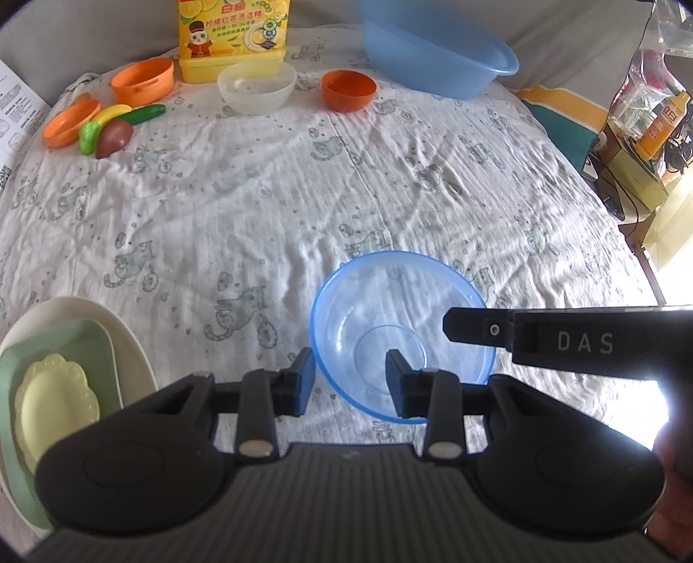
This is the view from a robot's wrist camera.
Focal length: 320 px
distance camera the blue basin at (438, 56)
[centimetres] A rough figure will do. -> 33 cm
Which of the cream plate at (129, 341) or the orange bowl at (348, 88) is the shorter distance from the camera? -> the cream plate
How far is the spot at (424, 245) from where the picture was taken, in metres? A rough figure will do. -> 0.27 m
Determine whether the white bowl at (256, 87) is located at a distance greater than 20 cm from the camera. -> yes
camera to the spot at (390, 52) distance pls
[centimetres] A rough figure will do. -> 37 cm
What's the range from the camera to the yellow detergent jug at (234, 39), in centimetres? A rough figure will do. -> 30 cm
